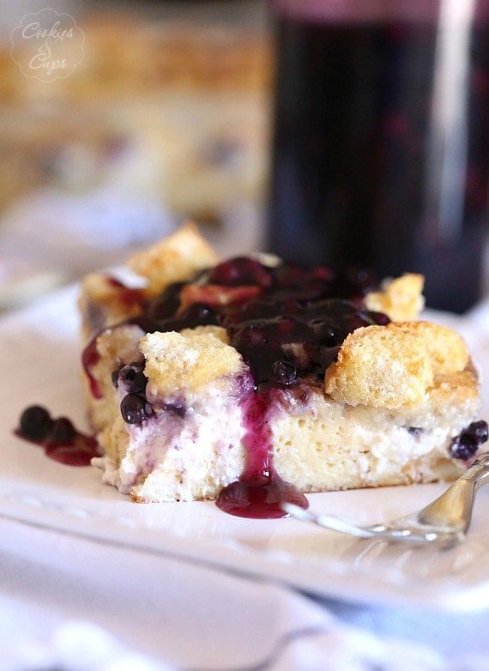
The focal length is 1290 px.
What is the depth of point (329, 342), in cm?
29.3
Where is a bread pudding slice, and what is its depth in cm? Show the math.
Location: (268, 382)
Endpoints: (83, 358), (478, 406)
Size in pixels = √((478 − 83)² + (406 − 358)²) = 398 px
Physical size ≈ 9.0 cm
Depth = focal length × physical size ÷ size in pixels = 1290 × 9.0 ÷ 398 = 29.2 cm
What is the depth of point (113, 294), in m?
0.339
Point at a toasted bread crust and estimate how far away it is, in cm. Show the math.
Location: (395, 363)
Endpoints: (324, 382), (463, 344)
Size in pixels = √((463 − 324)² + (382 − 344)²) = 144 px
Physical size ≈ 3.2 cm
Depth = focal length × physical size ÷ size in pixels = 1290 × 3.2 ÷ 144 = 28.7 cm
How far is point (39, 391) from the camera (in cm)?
33.2
